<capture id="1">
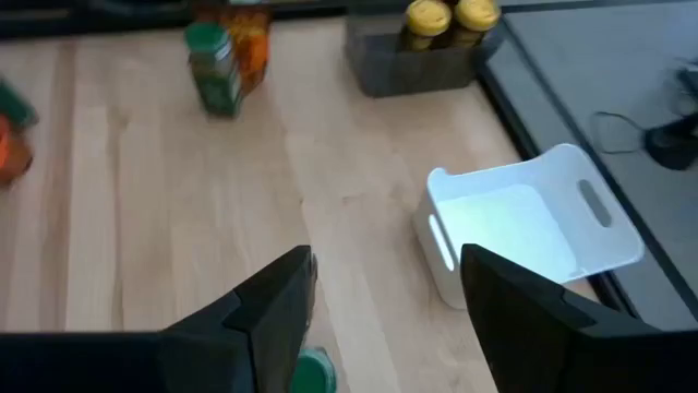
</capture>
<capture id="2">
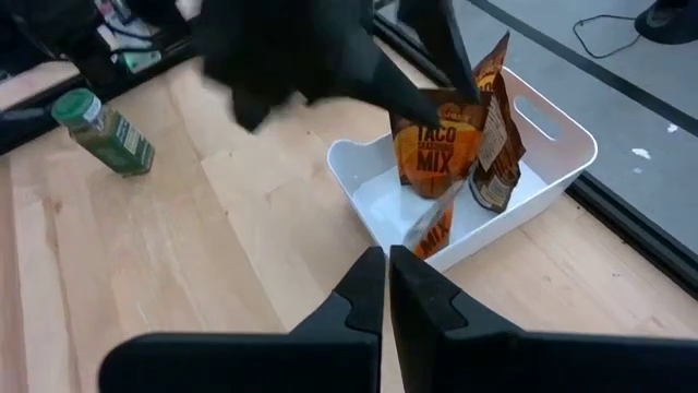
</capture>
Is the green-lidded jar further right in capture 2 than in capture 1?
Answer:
No.
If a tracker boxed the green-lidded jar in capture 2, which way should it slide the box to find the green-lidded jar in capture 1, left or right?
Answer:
Right.
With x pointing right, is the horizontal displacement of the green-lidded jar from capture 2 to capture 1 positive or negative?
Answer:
Positive.
